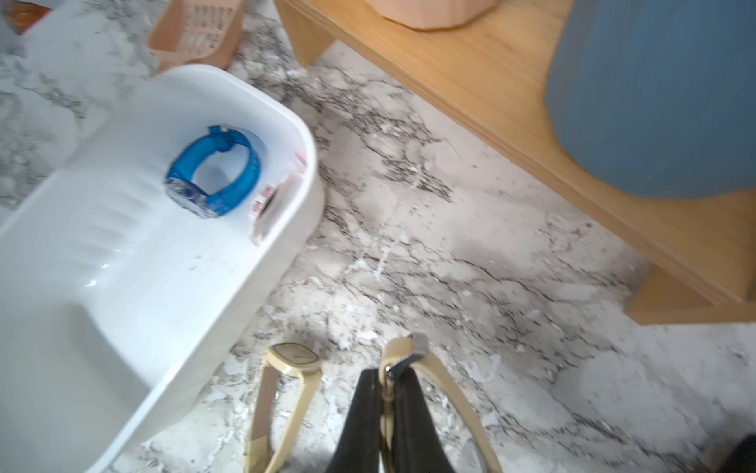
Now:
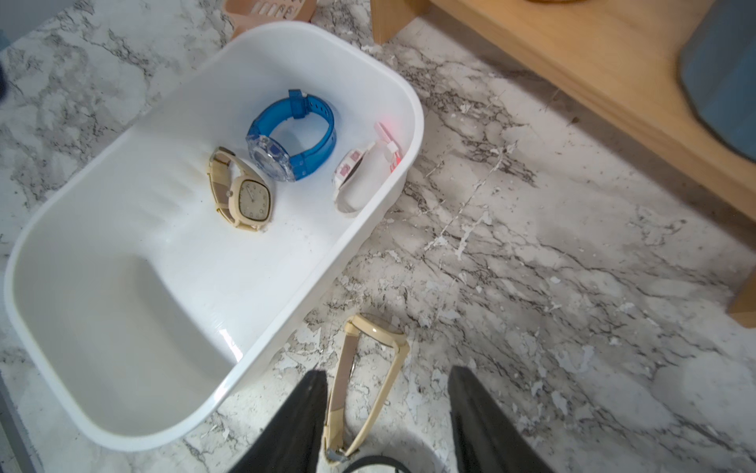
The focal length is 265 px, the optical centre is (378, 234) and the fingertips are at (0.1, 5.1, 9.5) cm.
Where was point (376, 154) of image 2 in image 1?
[290, 186]
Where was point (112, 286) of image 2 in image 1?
[41, 337]
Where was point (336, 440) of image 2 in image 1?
[257, 466]
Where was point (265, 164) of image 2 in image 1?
[186, 205]
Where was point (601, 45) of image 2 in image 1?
[478, 71]
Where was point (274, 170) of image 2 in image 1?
[194, 210]
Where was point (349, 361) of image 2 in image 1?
[270, 391]
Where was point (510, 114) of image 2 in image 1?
[428, 130]
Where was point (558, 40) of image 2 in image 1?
[436, 68]
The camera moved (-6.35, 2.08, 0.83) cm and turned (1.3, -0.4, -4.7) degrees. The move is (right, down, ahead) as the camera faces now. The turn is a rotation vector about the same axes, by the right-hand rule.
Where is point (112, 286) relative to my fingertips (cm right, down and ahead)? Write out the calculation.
Same point in image 1: (41, 337)
Lens distortion: small
Without the rotation = (41, 337) rotated by (-1.3, 0.4, 4.7) degrees = (36, 315)
Disparity in x = 36 − 112 = -76 px
Pixels from centre = 36 − 378 = -342 px
Depth = (focal length × move right − pixels from centre × move ahead) / disparity = (265 × (-6.35) − (-342) × 0.83) / (-76) = (-1682.75 − (-283.86)) / (-76) = -1398.89 / (-76) = 18.4 cm
Right of the camera ≈ -18.6 cm
Down from the camera ≈ 3.3 cm
Offset = (right, down, depth) − fingertips = (-18.6, 3.3, 18.4) − (0.1, 5.1, 9.5) = (-18.7, -1.8, 8.9) cm
Would closing now pinch that exact spot? no
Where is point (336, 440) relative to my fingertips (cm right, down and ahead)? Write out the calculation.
Same point in image 1: (257, 466)
Lens distortion: small
Without the rotation = (257, 466) rotated by (-1.3, 0.4, 4.7) degrees = (238, 465)
Disparity in x = 238 − 336 = -98 px
Pixels from centre = 238 − 378 = -140 px
Depth = (focal length × move right − pixels from centre × move ahead) / disparity = (265 × (-6.35) − (-140) × 0.83) / (-98) = (-1682.75 − (-116.2)) / (-98) = -1566.55 / (-98) = 16.0 cm
Right of the camera ≈ -2.6 cm
Down from the camera ≈ 11.6 cm
Offset = (right, down, depth) − fingertips = (-2.6, 11.6, 16.0) − (0.1, 5.1, 9.5) = (-2.7, 6.5, 6.5) cm
Would closing now pinch that exact spot? no
